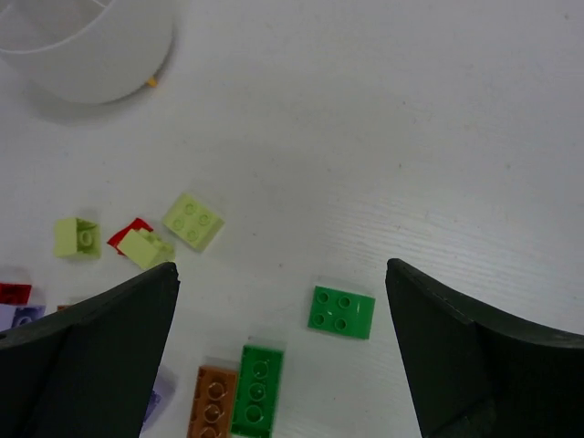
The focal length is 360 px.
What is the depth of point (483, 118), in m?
0.305
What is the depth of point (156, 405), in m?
0.283
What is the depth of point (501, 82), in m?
0.310
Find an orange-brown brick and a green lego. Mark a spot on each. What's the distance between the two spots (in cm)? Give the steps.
Orange-brown brick: at (213, 401), depth ≈ 27.2 cm
Green lego: at (339, 312), depth ≈ 26.8 cm
Difference in the image plane ≈ 11.7 cm
Depth difference = 27.2 − 26.8 = 0.4 cm
Total distance = √(difference in the image plane² + depth difference²) = √(11.7² + 0.4²) = 11.7 cm
